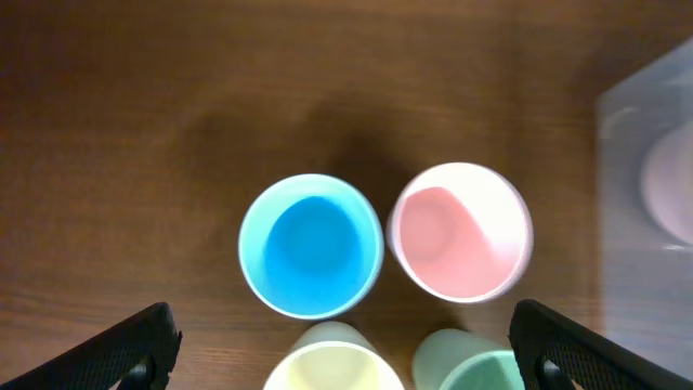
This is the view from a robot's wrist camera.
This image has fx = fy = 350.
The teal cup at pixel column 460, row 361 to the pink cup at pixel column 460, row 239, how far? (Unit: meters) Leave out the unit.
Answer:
0.104
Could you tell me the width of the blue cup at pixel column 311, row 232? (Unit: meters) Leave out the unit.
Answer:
0.078
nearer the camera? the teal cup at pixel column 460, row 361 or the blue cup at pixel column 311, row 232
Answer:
teal cup
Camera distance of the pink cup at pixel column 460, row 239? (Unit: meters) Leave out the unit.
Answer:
0.273
